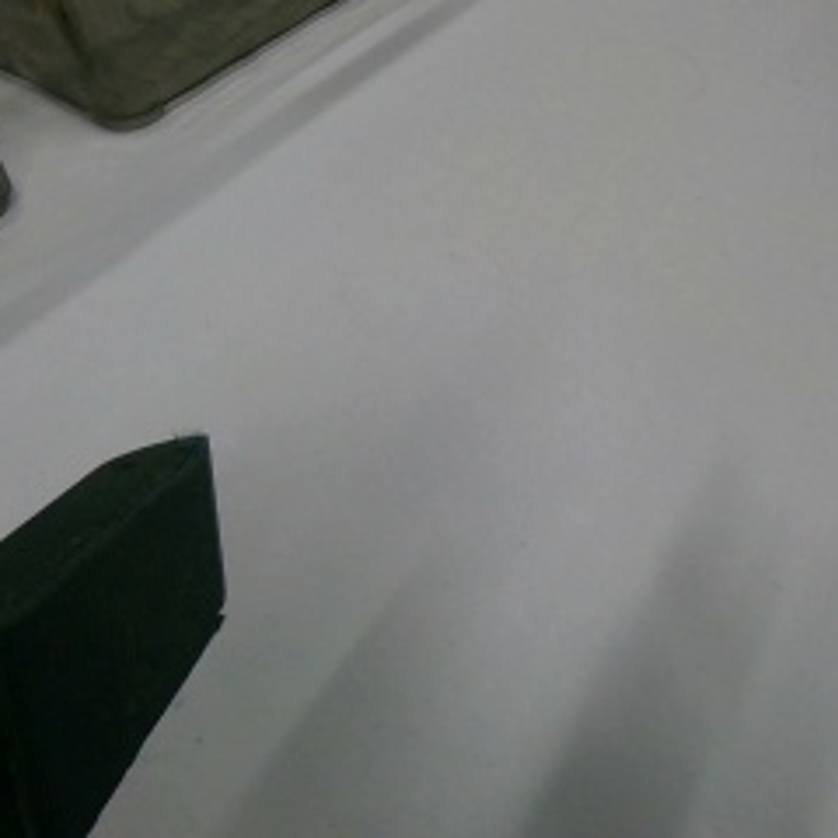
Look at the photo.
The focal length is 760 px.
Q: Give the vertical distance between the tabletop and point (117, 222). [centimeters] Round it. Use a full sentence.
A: Measured up from the tabletop, point (117, 222) is at 0 centimetres.
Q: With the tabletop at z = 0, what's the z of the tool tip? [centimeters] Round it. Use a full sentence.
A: To bring its tips level with the tabletop, the hand must descend 3 centimetres.
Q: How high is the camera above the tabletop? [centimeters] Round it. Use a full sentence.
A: The lens's height over the tabletop is 13 centimetres.
